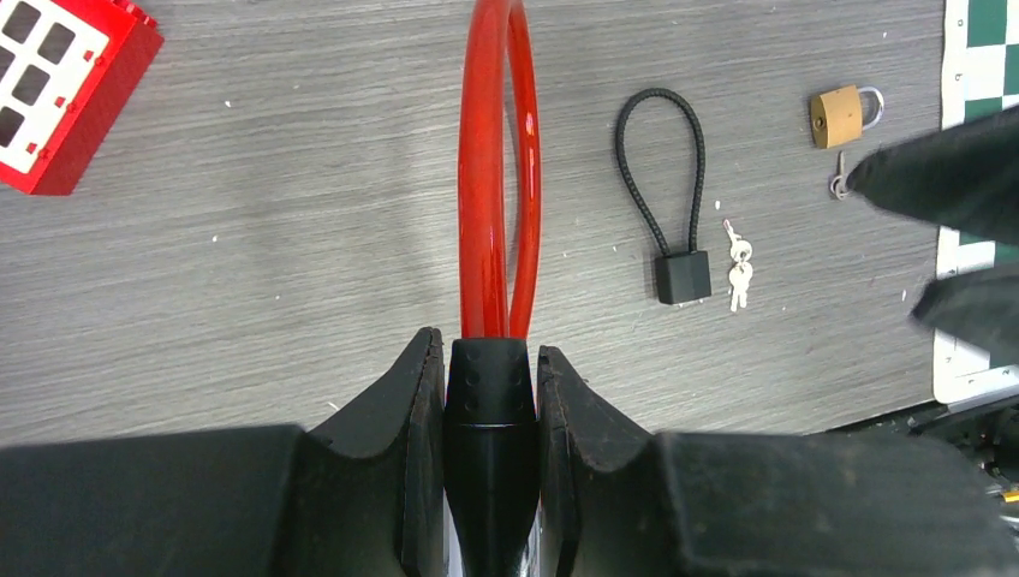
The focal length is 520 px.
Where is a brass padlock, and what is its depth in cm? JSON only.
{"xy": [838, 117], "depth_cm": 35.1}
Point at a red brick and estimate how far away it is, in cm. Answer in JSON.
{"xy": [65, 90], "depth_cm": 23.2}
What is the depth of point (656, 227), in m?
0.34
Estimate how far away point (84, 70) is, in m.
0.23
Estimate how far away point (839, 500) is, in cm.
3.2
